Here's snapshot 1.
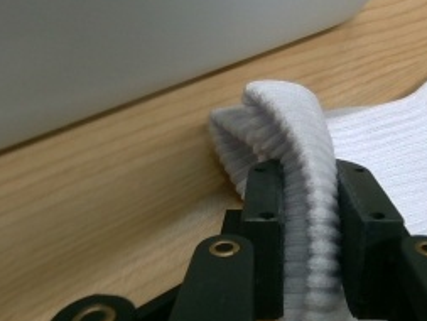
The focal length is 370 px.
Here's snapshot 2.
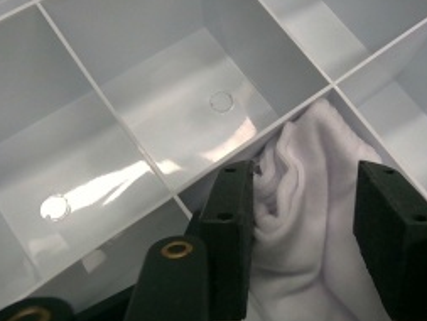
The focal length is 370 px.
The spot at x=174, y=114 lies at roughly 227 millimeters from the camera.
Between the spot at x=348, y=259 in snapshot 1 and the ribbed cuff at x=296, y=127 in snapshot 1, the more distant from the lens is the ribbed cuff at x=296, y=127 in snapshot 1.
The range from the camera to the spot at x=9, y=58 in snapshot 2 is 187 millimeters.
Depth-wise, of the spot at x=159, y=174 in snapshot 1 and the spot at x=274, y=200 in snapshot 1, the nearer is the spot at x=274, y=200 in snapshot 1.
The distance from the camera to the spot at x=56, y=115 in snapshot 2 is 225 millimeters.
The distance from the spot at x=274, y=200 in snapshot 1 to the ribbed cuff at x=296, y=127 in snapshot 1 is 27 millimeters.
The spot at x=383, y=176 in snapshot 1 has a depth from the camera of 174 millimeters.
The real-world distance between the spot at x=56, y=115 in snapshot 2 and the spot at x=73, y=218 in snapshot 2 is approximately 62 millimeters.
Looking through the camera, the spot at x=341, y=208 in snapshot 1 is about 88 millimeters away.
